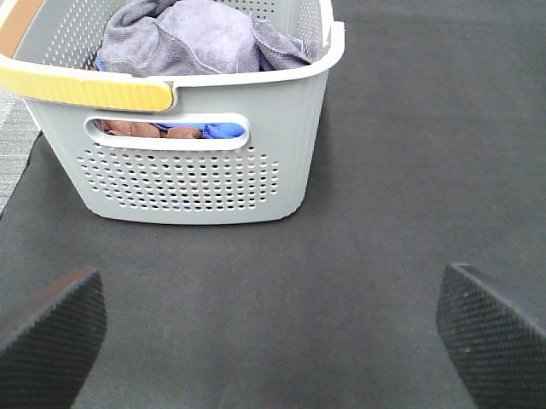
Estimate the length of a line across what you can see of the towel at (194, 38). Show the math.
Physical size ~ 23.8 cm
Opposite edges: (102, 38), (298, 38)
Size in pixels = 298 - 102 = 196 px
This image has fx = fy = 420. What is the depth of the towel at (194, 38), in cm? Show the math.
Distance from the camera = focal length * physical size / size in pixels = 420 * 23.8 / 196 = 51.0 cm
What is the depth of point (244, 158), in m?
0.346
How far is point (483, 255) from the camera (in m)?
0.419
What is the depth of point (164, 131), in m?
0.435
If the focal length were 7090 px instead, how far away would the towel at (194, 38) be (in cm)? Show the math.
Distance from the camera = focal length * physical size / size in pixels = 7090 * 23.8 / 196 = 860.9 cm
